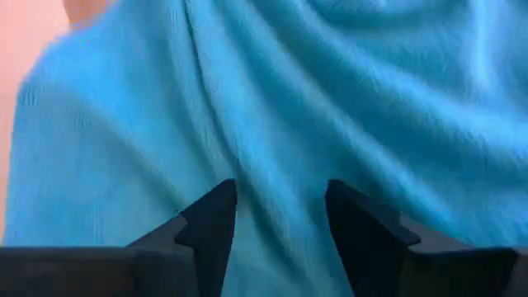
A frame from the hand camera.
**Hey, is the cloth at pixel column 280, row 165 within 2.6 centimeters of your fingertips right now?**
yes

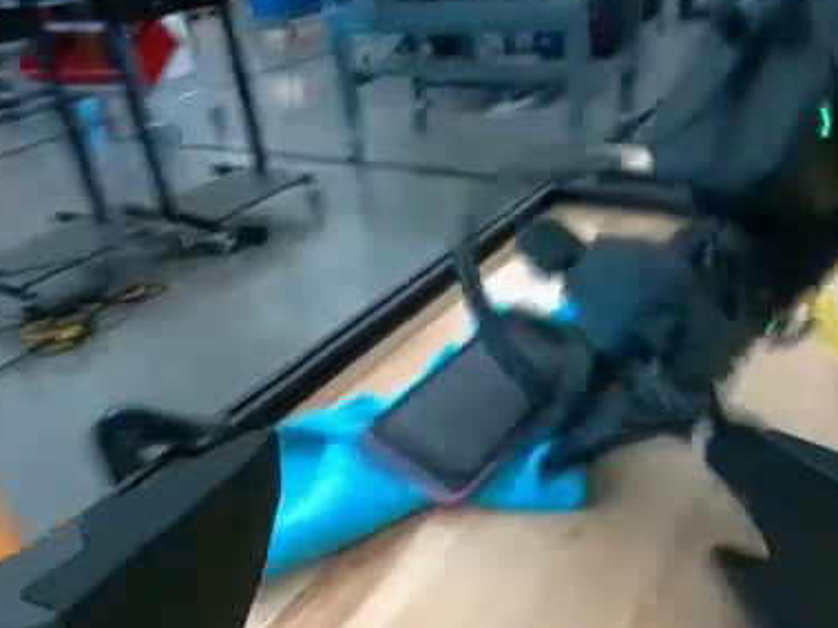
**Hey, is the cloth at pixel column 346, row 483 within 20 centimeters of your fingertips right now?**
no

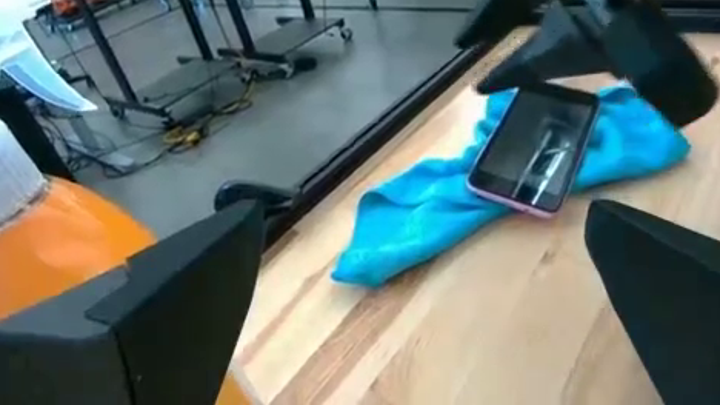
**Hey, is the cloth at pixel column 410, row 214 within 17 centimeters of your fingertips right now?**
no

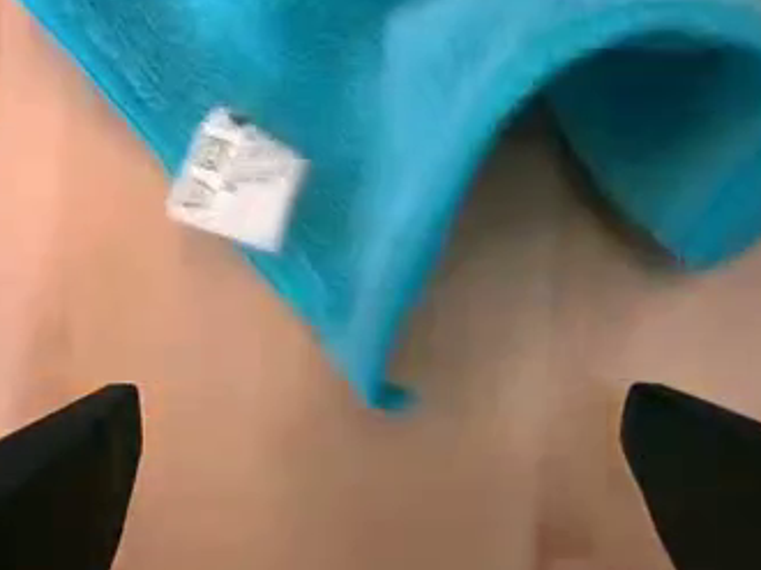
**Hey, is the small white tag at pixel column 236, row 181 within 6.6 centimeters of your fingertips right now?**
yes

